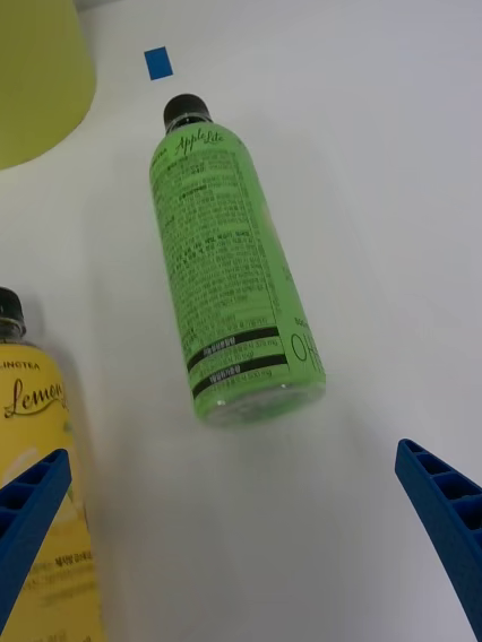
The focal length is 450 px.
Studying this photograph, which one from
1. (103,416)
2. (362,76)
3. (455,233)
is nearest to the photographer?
(103,416)

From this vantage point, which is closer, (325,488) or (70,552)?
(70,552)

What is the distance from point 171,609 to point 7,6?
1.120 ft

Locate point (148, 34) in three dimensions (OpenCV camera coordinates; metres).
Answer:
(-0.081, -0.250, 0.387)

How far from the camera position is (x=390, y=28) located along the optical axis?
14.36 inches

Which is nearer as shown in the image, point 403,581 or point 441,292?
point 403,581

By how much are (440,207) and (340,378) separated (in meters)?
0.136

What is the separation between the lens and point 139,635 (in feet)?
0.660

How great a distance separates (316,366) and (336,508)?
7.7 centimetres

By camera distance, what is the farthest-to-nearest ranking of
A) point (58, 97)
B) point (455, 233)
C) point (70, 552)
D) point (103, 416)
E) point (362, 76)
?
point (362, 76) → point (58, 97) → point (455, 233) → point (103, 416) → point (70, 552)

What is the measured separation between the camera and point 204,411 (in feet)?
0.638

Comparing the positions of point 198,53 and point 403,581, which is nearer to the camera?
point 403,581

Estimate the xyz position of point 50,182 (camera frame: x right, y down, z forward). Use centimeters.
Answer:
(-14.0, -10.2, 32.3)

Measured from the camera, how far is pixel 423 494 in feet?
0.404

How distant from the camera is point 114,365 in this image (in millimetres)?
259

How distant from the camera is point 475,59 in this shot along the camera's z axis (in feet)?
1.125

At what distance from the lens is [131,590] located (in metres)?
0.209

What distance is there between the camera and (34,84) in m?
0.297

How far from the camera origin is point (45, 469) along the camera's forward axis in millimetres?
132

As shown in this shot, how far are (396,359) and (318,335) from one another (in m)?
0.045

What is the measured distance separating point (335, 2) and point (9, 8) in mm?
267

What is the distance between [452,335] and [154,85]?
0.294 m

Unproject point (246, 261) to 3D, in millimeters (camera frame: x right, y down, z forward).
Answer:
(2, -27, 207)
